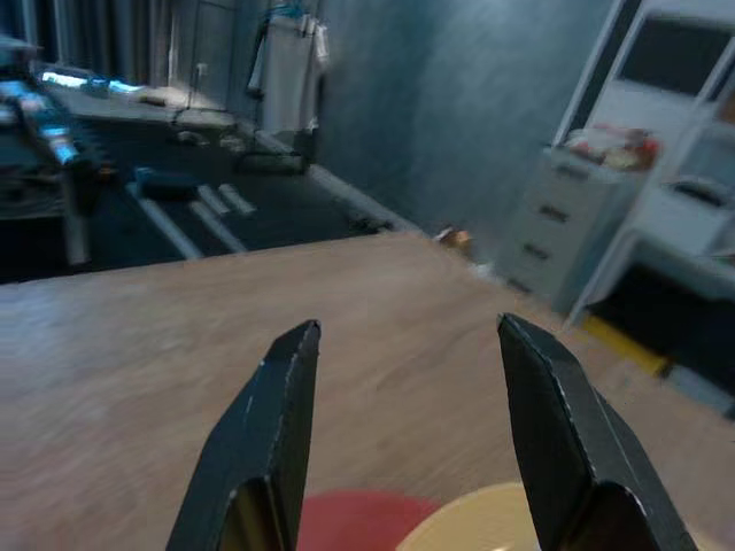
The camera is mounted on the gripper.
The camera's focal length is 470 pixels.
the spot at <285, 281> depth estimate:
0.472m
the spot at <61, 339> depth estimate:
0.332m
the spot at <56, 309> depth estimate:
0.357m
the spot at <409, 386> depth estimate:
0.377m
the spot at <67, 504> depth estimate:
0.235m
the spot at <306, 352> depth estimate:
0.095m
